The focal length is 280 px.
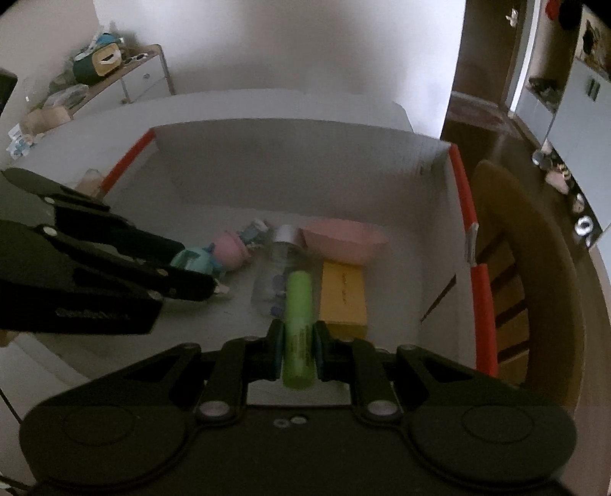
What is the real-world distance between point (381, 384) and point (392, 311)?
6.46 inches

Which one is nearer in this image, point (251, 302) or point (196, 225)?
point (251, 302)

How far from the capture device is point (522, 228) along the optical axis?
265 millimetres

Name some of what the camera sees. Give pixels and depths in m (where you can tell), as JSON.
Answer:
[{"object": "pink dish", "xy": [343, 242], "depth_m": 0.202}, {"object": "open box", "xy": [306, 164], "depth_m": 0.237}, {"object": "clear vial", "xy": [276, 275]}, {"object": "green tube", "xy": [299, 321], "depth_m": 0.134}, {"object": "yellow block", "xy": [343, 298], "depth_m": 0.182}, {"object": "worktop", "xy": [267, 103], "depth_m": 0.447}]

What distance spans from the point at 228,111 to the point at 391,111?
28.2 centimetres

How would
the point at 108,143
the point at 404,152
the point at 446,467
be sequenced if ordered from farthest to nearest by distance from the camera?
1. the point at 108,143
2. the point at 404,152
3. the point at 446,467

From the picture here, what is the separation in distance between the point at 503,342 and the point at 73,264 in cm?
40.7

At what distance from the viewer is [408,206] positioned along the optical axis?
0.24m

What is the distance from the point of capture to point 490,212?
0.33m

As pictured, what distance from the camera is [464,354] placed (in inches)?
4.60

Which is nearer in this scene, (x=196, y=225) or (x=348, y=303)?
(x=348, y=303)

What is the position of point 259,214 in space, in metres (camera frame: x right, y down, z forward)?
(-0.042, -0.051, 0.290)

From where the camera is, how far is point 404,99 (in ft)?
3.22

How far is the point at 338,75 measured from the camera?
3.151 ft

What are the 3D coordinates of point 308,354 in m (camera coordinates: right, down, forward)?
(0.004, 0.040, 0.122)

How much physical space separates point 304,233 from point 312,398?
125 mm

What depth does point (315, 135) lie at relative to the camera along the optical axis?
212 millimetres

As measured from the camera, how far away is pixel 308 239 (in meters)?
0.22
